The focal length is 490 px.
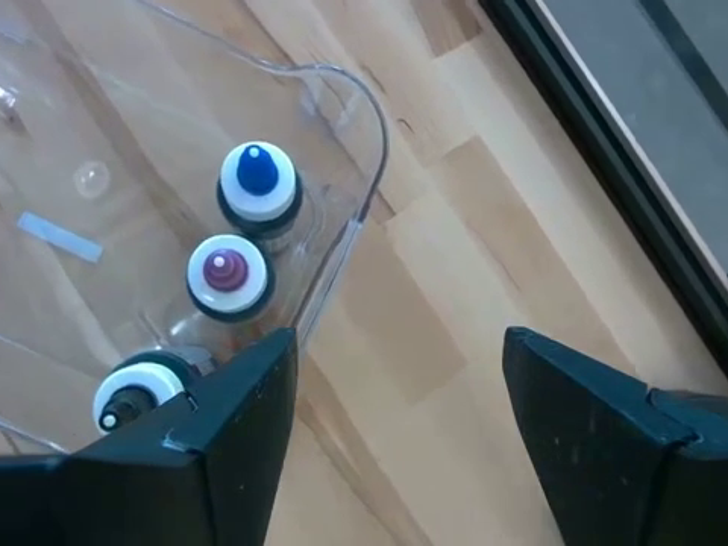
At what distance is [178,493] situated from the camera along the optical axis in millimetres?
52

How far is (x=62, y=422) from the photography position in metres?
0.25

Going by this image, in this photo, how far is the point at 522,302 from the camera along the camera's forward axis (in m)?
0.30

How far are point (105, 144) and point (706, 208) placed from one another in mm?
1590

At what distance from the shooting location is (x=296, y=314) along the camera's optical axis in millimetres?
274

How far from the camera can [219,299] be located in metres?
0.17

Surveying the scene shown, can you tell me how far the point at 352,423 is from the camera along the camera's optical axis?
27.3 centimetres

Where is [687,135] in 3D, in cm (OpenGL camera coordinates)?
(93.7, 39.6, -140.4)

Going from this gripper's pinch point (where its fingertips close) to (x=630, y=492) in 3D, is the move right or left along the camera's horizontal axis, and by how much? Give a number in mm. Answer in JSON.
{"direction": "right", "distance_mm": 25}

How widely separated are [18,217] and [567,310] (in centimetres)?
31.4

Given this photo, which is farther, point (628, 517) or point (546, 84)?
point (546, 84)

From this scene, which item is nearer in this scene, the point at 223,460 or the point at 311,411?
the point at 223,460

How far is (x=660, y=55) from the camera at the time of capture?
1416 mm

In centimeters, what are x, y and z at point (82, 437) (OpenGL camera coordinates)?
(-14.2, -8.3, -24.8)

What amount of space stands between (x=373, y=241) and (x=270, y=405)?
0.21m

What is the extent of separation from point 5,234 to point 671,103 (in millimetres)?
1643

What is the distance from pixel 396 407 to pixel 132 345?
0.15 metres

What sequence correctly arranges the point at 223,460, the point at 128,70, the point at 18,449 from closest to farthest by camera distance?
1. the point at 223,460
2. the point at 18,449
3. the point at 128,70

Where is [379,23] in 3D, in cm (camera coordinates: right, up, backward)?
(1.0, 15.4, -30.3)

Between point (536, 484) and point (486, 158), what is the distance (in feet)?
0.65

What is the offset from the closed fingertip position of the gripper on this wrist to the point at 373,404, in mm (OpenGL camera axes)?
(-5, -55, -167)

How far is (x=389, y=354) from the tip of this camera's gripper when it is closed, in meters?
0.17

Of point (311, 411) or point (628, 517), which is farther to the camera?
point (311, 411)

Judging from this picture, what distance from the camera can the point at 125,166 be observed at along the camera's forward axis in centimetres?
26.7

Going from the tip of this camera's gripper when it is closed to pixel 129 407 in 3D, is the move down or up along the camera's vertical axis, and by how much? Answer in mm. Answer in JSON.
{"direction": "down", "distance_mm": 23}

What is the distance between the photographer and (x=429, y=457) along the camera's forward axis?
0.913 ft

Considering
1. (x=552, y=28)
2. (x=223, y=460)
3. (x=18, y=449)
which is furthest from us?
(x=552, y=28)
